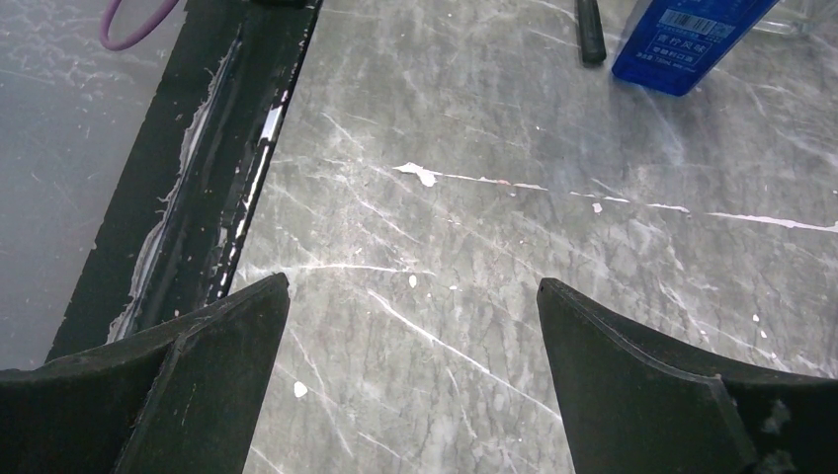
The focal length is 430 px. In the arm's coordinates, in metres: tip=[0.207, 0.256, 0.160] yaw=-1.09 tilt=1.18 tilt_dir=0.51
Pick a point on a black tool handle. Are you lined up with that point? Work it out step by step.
Black tool handle: at (592, 41)
Spot straight below the gripper: (438, 329)
Gap right in the image ≈ 0.125 m
Gap up in the image ≈ 0.219 m
Image right, in the arm's axes = (cos(yaw), sin(yaw)) = (cos(-1.09), sin(-1.09)) = (0.462, -0.887)
Image up, in the arm's axes = (-sin(yaw), cos(yaw)) = (0.887, 0.462)
Move = gap right × image right + gap up × image up = 0.125 × (0.462, -0.887) + 0.219 × (0.887, 0.462) = (0.252, -0.010) m
Goal = tip + move = (0.207, 0.256) + (0.252, -0.010) = (0.459, 0.246) m
Distance to move = √(0.252² + (-0.010)²) = 0.252 m
Lined up (within 0.02 m)? 0.252 ≥ 0.02, so no
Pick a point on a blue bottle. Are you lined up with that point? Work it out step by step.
Blue bottle: at (688, 32)
Spot straight below the gripper: (438, 329)
Gap right in the image ≈ 0.166 m
Gap up in the image ≈ 0.177 m
Image right, in the arm's axes = (cos(yaw), sin(yaw)) = (cos(-1.09), sin(-1.09)) = (0.462, -0.887)
Image up, in the arm's axes = (-sin(yaw), cos(yaw)) = (0.887, 0.462)
Move = gap right × image right + gap up × image up = 0.166 × (0.462, -0.887) + 0.177 × (0.887, 0.462) = (0.234, -0.065) m
Goal = tip + move = (0.207, 0.256) + (0.234, -0.065) = (0.441, 0.191) m
Distance to move = √(0.234² + (-0.065)²) = 0.243 m
Lined up (within 0.02 m)? 0.243 ≥ 0.02, so no
